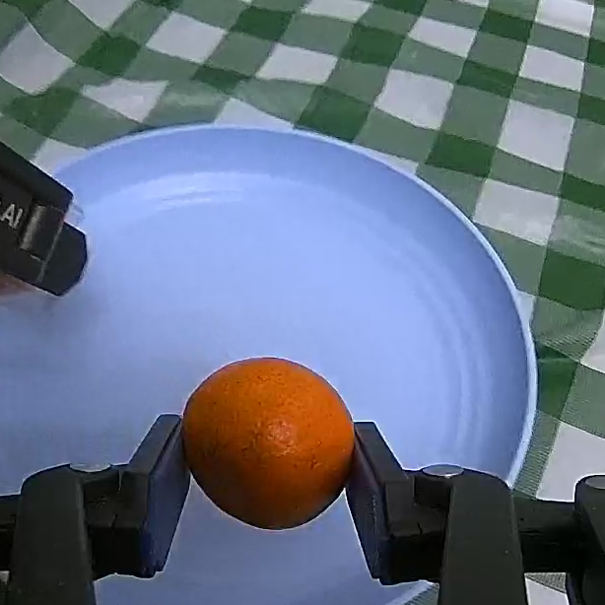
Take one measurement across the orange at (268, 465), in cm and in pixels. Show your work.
Real size ~ 3.2 cm
Edges: (268, 358), (268, 528)
Size in pixels = 528 - 358 = 170 px
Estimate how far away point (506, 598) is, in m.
0.065
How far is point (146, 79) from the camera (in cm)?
34.2
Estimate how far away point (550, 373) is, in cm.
24.2
